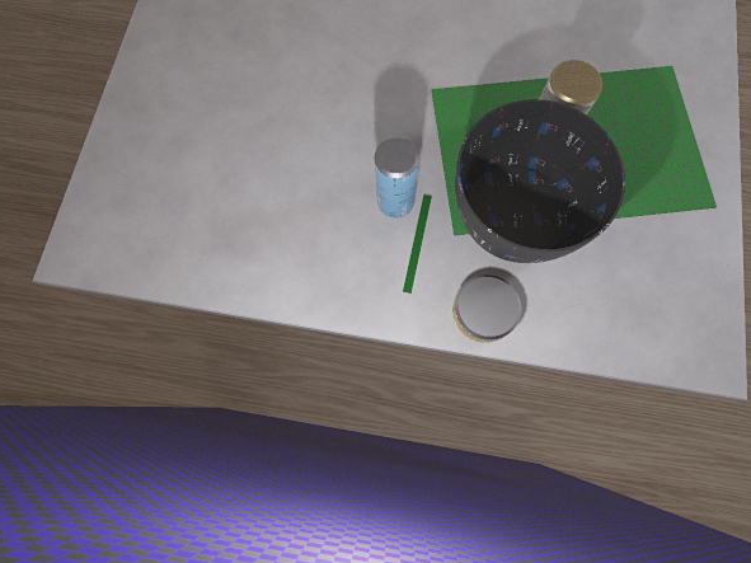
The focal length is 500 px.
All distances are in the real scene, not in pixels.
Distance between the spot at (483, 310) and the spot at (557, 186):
8.7 in
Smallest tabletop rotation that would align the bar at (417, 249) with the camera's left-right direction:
77°
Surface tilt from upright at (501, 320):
90°
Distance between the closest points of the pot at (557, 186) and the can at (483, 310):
0.9 in
